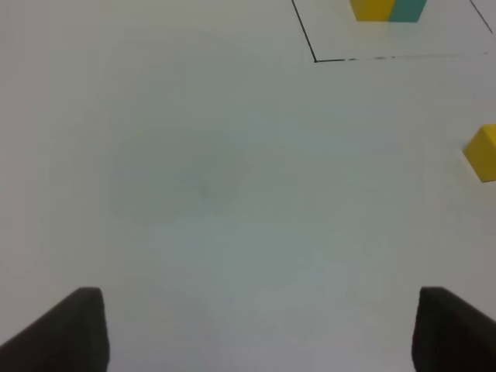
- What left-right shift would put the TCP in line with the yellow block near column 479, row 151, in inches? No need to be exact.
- Right: 8 inches.
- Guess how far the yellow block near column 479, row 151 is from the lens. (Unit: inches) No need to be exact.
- Approximately 17 inches.
